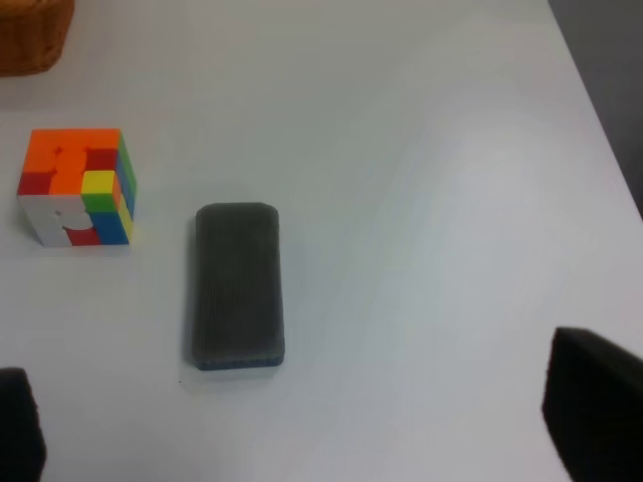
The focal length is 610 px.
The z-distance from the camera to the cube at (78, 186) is 383 mm.
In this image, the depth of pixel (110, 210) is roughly 395 mm.
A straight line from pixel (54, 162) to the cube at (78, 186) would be 27 mm long.
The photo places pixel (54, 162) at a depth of 392 mm.
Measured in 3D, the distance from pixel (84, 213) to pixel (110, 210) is 16 mm.
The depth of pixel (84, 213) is 394 mm.
